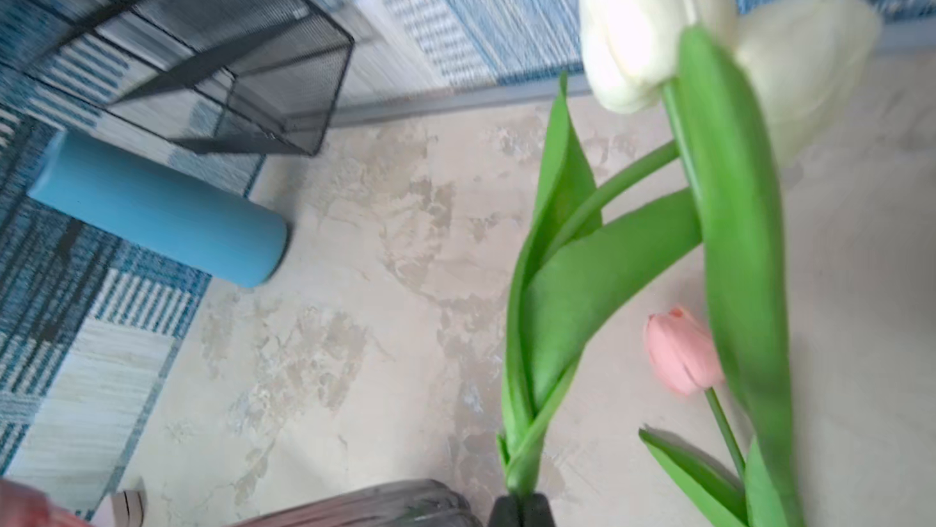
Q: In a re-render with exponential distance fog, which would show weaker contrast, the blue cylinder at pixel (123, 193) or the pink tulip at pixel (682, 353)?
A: the blue cylinder
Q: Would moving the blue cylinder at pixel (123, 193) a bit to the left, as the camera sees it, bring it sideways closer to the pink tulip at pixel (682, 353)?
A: no
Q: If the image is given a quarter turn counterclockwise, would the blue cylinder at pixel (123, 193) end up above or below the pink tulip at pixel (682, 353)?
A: below
